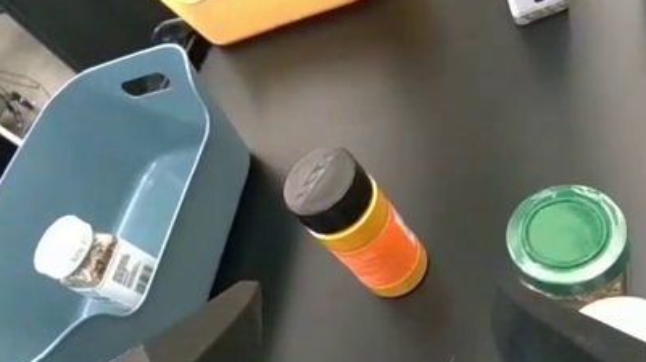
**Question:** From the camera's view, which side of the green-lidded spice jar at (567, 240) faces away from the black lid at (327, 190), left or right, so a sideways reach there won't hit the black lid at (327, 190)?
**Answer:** Right

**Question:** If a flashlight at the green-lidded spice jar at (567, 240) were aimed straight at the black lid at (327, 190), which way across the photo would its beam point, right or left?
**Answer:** Left

